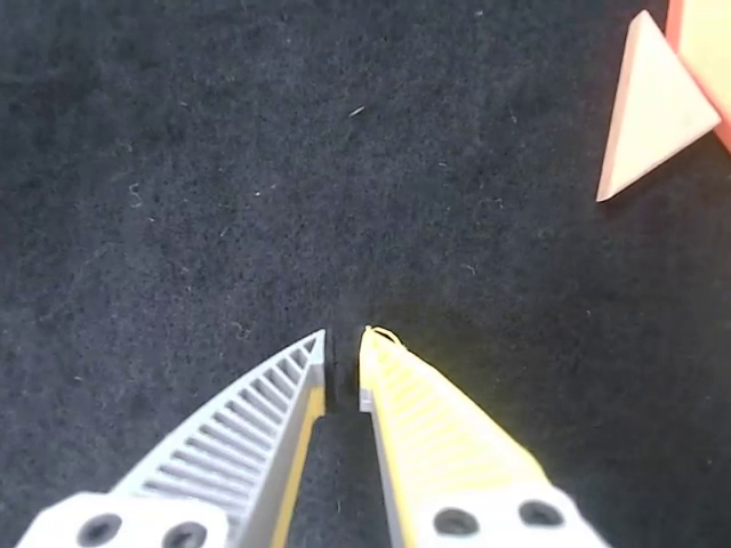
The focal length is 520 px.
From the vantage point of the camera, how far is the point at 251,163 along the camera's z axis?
0.138 meters

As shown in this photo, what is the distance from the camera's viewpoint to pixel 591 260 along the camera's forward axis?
13.6cm

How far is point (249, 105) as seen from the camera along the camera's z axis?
13.9 centimetres

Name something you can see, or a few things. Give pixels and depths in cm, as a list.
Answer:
- tan triangle [650, 107]: 12.9 cm

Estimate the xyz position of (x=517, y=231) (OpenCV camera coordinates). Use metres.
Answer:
(0.043, -0.009, 0.136)

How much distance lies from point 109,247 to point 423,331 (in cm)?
8.6

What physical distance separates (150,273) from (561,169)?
4.39 inches

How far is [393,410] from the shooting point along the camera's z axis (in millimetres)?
102

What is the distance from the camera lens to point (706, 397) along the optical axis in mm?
134

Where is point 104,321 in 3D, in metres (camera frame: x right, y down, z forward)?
(-0.066, 0.014, 0.138)

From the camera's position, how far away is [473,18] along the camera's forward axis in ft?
0.453

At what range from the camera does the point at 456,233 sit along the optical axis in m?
0.137

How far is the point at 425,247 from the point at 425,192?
14 millimetres

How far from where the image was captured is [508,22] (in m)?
0.138

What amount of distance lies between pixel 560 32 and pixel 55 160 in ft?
0.454
